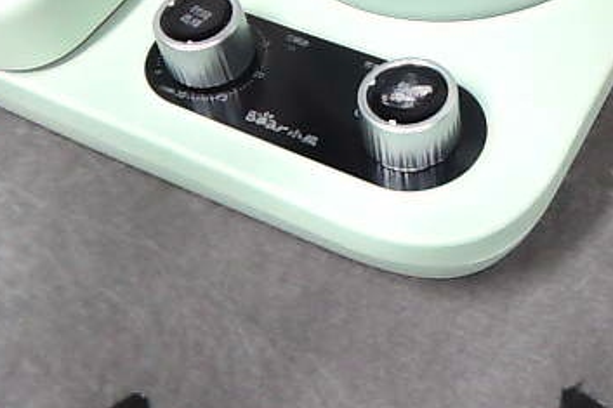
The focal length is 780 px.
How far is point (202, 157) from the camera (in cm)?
27.6
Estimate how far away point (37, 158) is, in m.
0.357
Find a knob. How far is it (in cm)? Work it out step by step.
Location: (202, 28)
Opposite edges: (162, 52), (247, 23)
Apparent size = √((247 − 162)² + (52 − 23)²) = 90 px
Actual size ≈ 3.2 cm
Distance from the camera = focal length × actual size ÷ apparent size = 780 × 3.2 ÷ 90 = 27.7 cm
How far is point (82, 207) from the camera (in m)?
0.339
